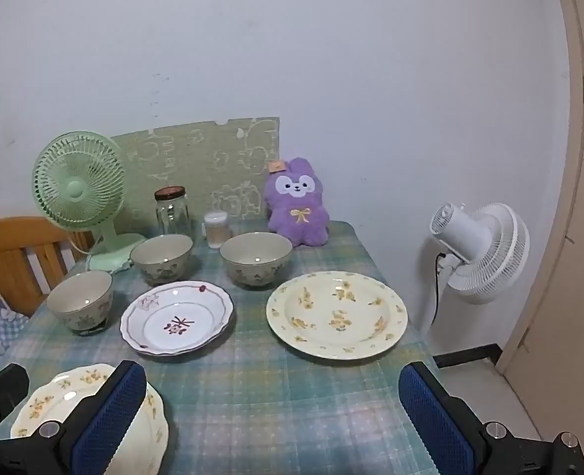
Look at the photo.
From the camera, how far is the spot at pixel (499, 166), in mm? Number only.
800

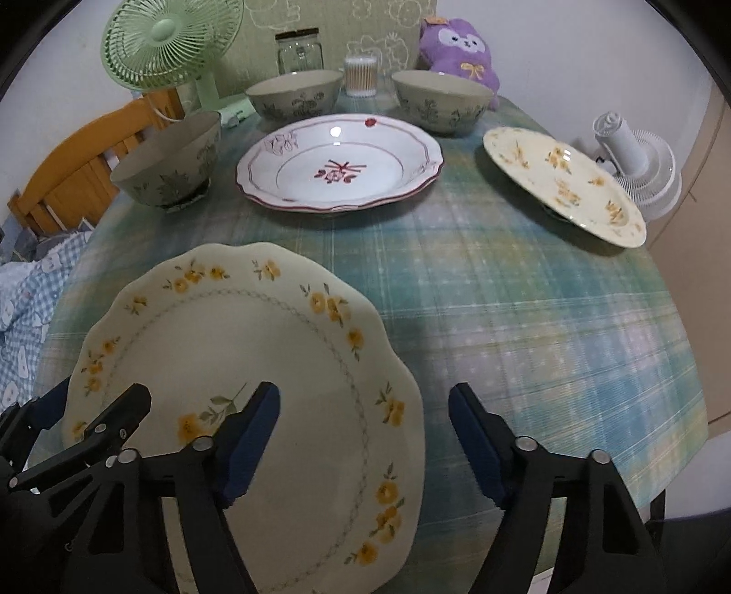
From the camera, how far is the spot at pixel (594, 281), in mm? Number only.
174

